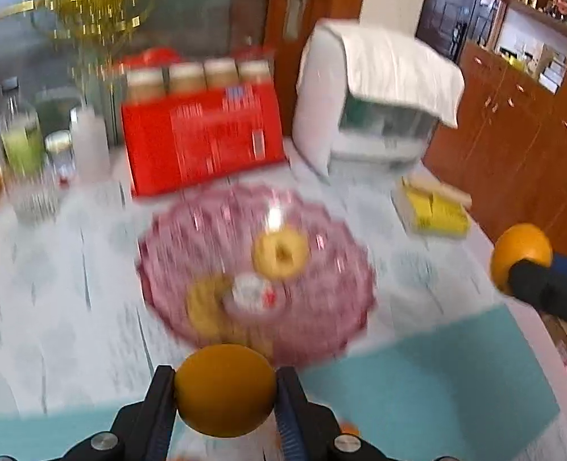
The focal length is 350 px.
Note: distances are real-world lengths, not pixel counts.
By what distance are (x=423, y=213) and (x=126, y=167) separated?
0.54m

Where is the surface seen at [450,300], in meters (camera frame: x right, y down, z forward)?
(0.275, 0.100, 0.515)

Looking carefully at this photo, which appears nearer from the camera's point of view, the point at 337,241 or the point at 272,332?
the point at 272,332

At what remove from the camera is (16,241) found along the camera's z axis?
0.42 metres

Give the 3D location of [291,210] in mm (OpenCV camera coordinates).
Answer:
(12, -29, 496)

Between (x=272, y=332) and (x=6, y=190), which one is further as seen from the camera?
(x=6, y=190)

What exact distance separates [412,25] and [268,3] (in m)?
0.34

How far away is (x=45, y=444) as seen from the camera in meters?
0.24

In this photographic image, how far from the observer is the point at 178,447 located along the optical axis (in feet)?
0.92

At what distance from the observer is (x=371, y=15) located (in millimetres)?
634

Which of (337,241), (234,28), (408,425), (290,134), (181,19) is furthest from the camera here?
(290,134)

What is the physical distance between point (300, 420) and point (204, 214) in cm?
40.1

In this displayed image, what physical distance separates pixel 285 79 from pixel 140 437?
726mm

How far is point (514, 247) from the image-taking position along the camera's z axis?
5.46 inches

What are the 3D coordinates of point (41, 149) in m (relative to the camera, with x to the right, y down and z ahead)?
(-0.413, -0.163, 0.500)

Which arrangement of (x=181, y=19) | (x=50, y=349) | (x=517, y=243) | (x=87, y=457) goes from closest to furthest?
(x=87, y=457) < (x=517, y=243) < (x=50, y=349) < (x=181, y=19)

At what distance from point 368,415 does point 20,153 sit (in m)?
0.66

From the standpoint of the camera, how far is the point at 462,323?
0.48m

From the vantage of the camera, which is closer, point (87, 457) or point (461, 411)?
point (87, 457)

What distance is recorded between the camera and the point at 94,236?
45.6 cm

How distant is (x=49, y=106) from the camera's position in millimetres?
494

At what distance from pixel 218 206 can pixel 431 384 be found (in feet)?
1.23

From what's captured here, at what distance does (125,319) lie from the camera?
14.64 inches
